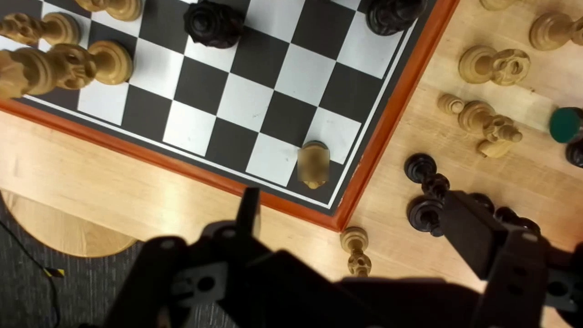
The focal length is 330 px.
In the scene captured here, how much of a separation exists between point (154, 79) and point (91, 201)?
159 mm

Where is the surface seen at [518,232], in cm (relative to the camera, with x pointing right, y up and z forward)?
(8.0, -2.4, 11.9)

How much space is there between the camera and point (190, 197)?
1.118 ft

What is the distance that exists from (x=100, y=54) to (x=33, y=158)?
0.155m

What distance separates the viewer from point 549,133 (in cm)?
29.6

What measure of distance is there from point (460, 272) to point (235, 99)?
289 millimetres

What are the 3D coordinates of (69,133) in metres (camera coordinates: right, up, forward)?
(-0.209, 0.029, 0.313)

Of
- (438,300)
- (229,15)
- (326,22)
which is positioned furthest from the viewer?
(326,22)

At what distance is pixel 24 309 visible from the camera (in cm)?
160.4

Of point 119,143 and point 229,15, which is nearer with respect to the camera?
point 229,15

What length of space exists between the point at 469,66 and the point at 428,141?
0.070 meters

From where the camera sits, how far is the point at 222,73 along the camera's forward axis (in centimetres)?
27.9

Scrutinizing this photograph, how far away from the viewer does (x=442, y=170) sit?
0.314m

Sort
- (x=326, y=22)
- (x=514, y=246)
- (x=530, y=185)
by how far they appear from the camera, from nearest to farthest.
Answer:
(x=514, y=246), (x=326, y=22), (x=530, y=185)

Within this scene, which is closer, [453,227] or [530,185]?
[453,227]

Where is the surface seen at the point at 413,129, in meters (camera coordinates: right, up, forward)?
(0.110, 0.032, 0.302)

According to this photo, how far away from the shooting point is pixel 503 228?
126 millimetres

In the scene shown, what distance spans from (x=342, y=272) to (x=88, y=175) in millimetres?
282

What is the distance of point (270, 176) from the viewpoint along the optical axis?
0.306 metres

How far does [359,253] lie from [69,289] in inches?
67.27

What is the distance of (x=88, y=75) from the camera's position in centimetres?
23.4

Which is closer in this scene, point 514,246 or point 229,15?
point 514,246

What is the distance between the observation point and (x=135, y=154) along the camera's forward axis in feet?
1.038
